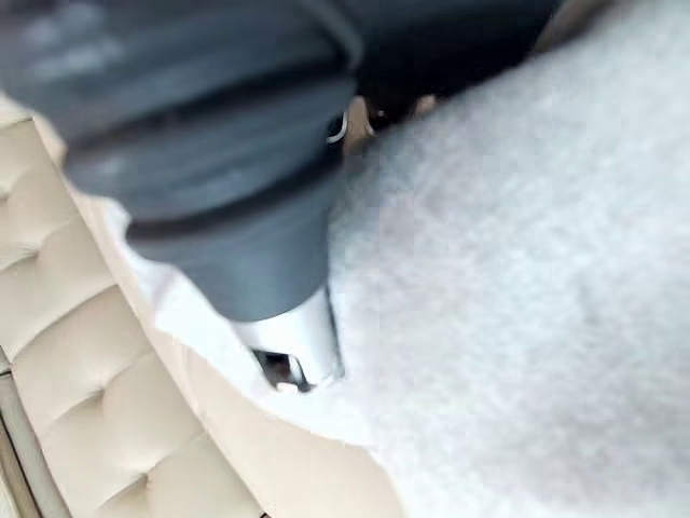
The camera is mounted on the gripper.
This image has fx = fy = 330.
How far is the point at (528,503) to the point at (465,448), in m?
0.015 meters.
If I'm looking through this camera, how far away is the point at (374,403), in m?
0.074 meters.
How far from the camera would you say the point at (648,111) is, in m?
0.061 meters.
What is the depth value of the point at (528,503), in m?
0.061 meters.
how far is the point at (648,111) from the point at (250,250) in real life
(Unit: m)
0.081 meters.
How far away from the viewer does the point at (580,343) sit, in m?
0.062 meters.
